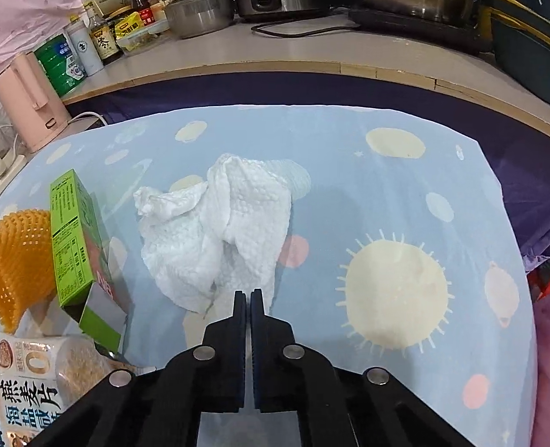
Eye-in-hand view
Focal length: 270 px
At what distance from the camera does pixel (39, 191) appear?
25.0 cm
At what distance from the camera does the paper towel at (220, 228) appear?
14.5 cm
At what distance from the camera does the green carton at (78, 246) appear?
12.6 cm
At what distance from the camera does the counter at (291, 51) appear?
32.1 cm
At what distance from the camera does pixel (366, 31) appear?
38.3 cm
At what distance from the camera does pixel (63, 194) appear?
16.6 cm
